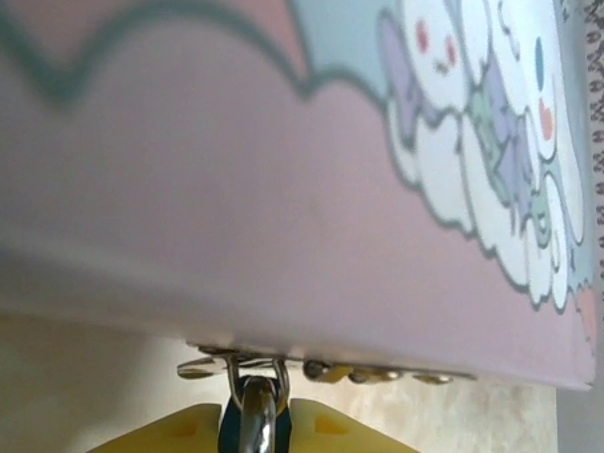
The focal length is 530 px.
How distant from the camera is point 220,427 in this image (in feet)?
0.259

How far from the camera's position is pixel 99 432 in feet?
0.316

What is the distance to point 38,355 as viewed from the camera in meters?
0.087

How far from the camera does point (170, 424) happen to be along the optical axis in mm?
79

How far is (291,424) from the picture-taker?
8.1cm

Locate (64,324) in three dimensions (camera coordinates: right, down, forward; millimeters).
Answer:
(-44, 18, 92)

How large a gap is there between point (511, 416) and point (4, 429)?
0.359 m

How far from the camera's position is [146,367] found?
0.352 ft

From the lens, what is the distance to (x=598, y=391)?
57.2cm

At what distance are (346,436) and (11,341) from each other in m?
0.057

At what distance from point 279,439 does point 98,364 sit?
4.2 centimetres

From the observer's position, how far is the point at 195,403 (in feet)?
0.388

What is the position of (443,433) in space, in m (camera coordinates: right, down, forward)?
(0.067, 0.099, 0.255)

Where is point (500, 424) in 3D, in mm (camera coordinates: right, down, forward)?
(126, 127, 344)

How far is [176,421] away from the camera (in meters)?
0.080

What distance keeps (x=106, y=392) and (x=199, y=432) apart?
3.1 centimetres

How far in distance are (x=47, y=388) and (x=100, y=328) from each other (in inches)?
0.59
